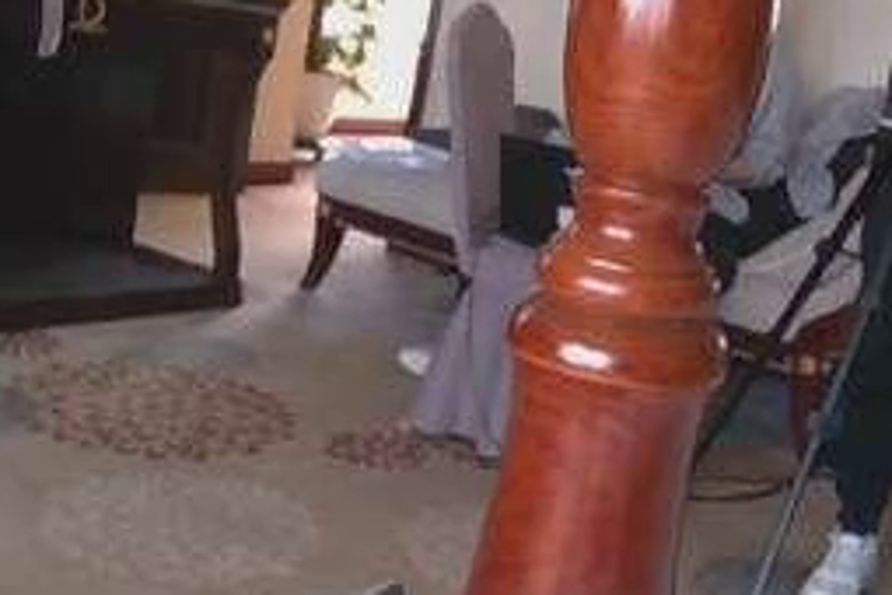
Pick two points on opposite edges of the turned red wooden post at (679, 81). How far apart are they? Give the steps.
Real span ≈ 7.1 cm
Endpoints: (567, 61), (753, 95)
Apparent span = √((753 - 567)² + (95 - 61)²) = 189 px
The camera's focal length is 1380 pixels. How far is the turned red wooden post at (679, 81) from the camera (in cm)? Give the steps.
Depth = focal length × real span / apparent span = 1380 × 7.1 / 189 = 51.8 cm
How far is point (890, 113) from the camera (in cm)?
237.0
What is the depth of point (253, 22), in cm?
338.9
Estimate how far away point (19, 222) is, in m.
3.41
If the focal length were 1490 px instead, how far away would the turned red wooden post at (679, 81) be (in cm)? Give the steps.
Depth = focal length × real span / apparent span = 1490 × 7.1 / 189 = 56.0 cm
